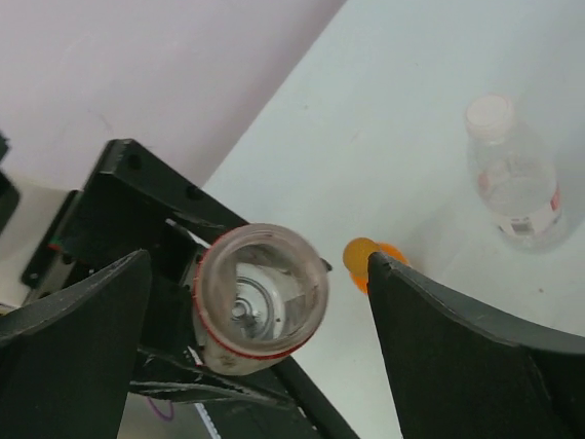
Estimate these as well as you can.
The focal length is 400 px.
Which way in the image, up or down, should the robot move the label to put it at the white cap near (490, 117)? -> Up.
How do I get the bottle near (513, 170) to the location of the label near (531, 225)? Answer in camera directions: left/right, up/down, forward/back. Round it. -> 5 centimetres right, 5 centimetres down and 6 centimetres forward.
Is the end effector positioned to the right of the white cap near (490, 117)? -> No.
